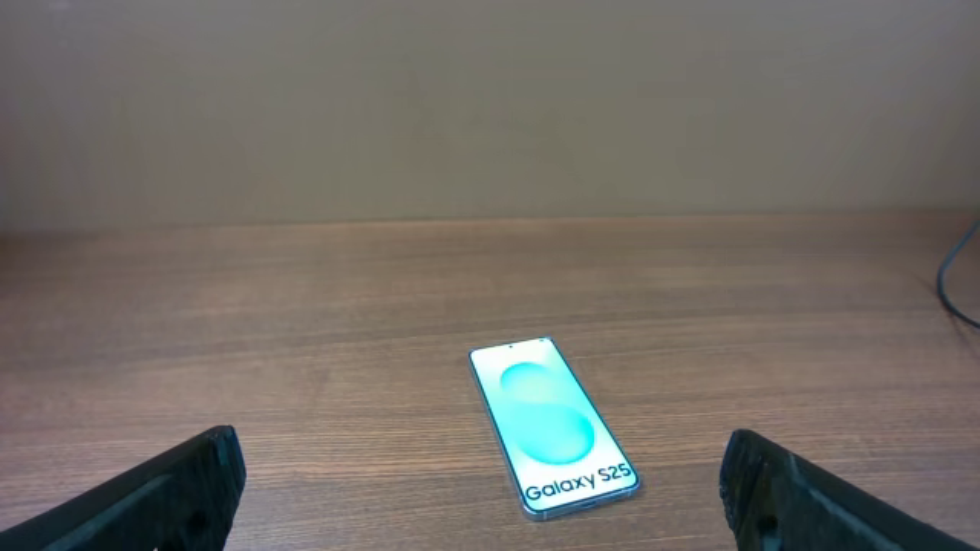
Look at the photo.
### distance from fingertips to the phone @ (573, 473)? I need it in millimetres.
About 211 mm

